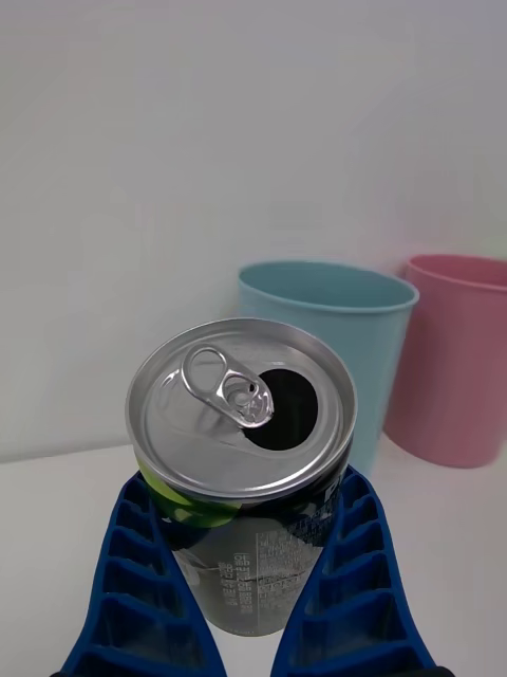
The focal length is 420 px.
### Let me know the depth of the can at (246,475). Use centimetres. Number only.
9

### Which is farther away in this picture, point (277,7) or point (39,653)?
point (277,7)

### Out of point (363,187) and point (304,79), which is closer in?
point (304,79)

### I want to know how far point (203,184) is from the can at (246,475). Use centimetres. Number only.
38

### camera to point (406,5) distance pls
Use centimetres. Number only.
42

